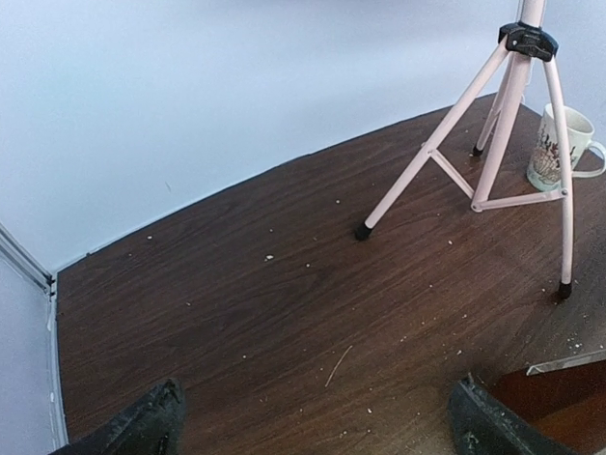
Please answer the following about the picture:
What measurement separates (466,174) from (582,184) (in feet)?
0.862

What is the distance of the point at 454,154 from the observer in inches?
21.50

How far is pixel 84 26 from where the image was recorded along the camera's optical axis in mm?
295

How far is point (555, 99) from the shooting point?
0.239 m

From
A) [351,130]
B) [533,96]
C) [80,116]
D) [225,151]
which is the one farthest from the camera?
[533,96]

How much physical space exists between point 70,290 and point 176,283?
210 mm

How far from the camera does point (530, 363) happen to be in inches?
11.42

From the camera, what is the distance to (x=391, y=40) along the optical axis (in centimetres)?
50.4

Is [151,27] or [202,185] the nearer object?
[151,27]

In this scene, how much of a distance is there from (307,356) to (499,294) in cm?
25.4

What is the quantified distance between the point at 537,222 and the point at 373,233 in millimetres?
274

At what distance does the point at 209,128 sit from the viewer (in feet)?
1.570

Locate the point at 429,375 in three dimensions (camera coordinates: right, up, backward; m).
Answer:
(0.137, -0.160, -0.308)

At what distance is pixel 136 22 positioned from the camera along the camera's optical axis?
0.327 metres

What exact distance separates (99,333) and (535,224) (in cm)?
67.1

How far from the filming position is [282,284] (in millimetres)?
409

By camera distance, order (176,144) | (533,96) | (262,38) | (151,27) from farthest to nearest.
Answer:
1. (533,96)
2. (176,144)
3. (262,38)
4. (151,27)

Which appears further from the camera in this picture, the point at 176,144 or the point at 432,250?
the point at 176,144

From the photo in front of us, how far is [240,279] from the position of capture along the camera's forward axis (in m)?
0.421

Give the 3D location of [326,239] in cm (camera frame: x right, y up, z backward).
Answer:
(3.3, -1.6, -44.9)

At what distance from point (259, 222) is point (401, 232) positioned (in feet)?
0.687

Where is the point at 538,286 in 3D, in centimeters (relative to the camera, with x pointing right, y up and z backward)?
(31.7, -7.7, -35.2)

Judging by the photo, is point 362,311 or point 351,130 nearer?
point 362,311
